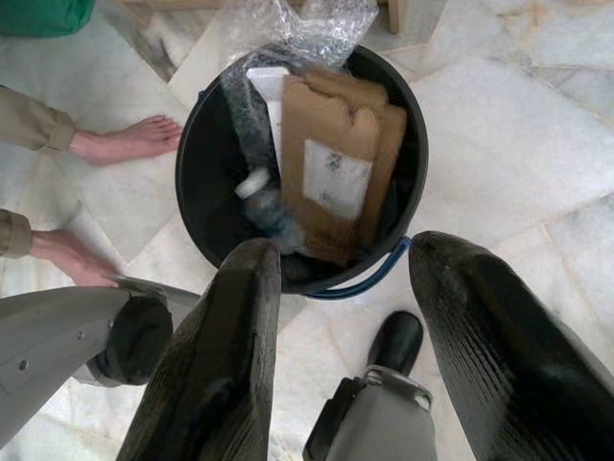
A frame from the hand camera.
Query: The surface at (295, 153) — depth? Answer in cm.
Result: It's 52.4 cm away.
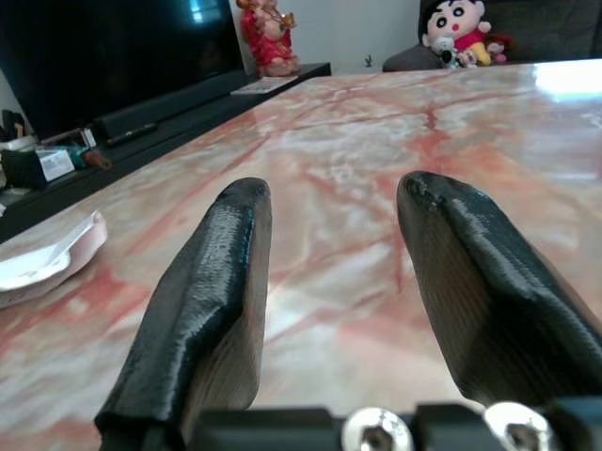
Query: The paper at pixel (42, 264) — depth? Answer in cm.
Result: It's 30.1 cm away.
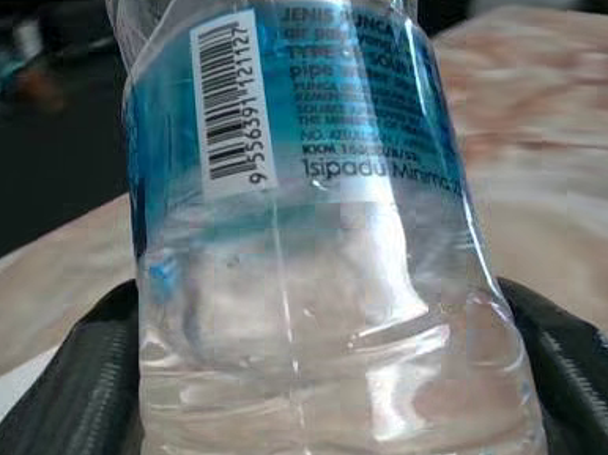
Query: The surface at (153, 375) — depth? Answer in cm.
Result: It's 7.1 cm away.
